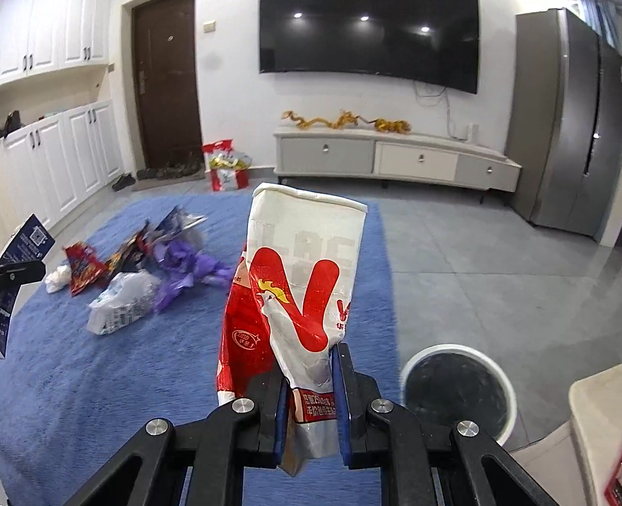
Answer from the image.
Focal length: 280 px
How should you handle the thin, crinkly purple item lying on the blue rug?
Pinch a raised fold of it gently and lift it clear of the items around it.
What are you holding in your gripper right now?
A red and white plastic package
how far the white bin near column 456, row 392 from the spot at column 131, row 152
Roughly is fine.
Approximately 3.1 metres
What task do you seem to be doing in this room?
Picking up litter
